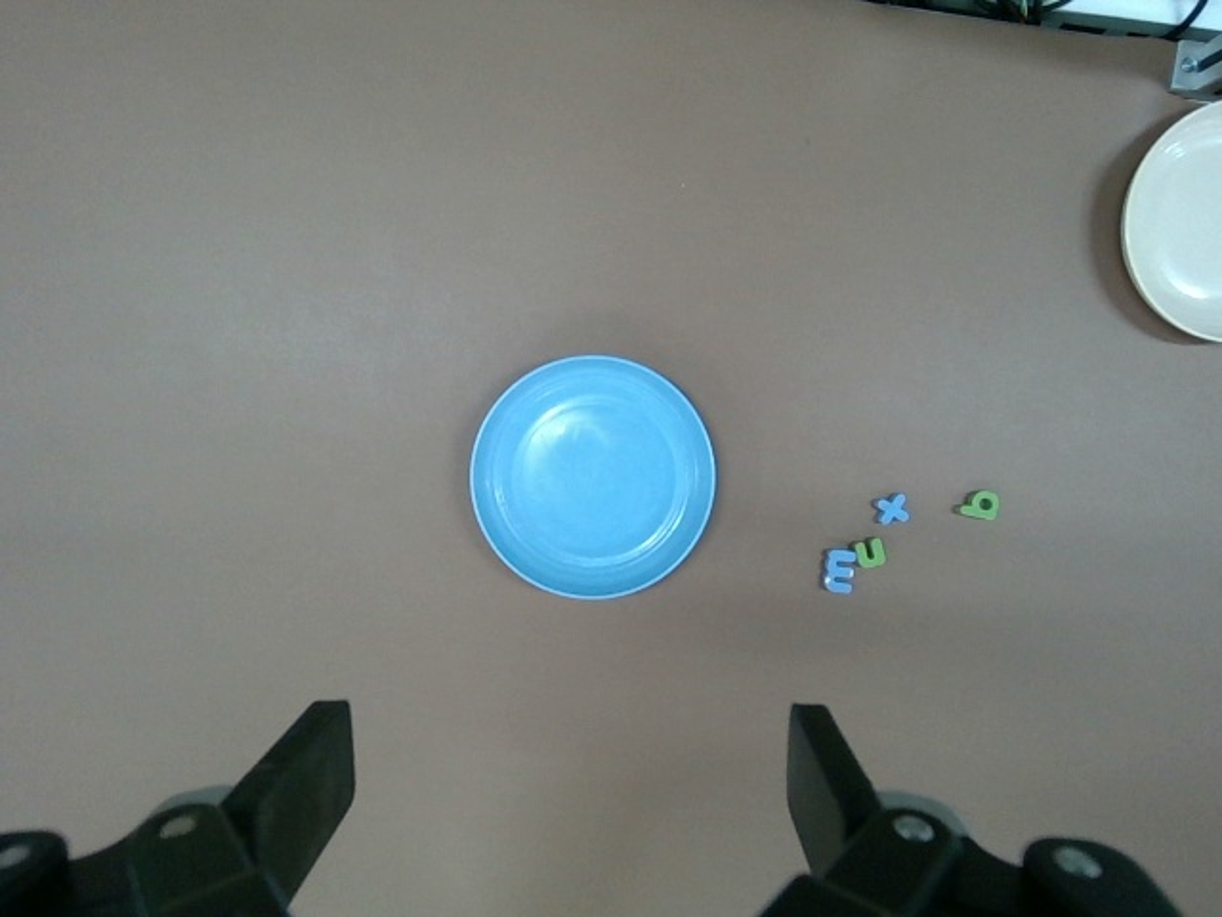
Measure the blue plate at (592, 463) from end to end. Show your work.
Actual size ≈ 19.8 cm
Endpoints: (484, 532), (701, 423)
Size in pixels = √((701 − 484)² + (532 − 423)²) = 243 px
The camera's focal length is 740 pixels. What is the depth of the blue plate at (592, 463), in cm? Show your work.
Depth = focal length × actual size ÷ size in pixels = 740 × 19.8 ÷ 243 = 60.3 cm
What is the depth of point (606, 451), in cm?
62.2
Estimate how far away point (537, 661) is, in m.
0.64
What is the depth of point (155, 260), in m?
0.60
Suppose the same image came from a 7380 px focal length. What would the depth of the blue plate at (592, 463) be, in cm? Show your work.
Depth = focal length × actual size ÷ size in pixels = 7380 × 19.8 ÷ 243 = 601.3 cm
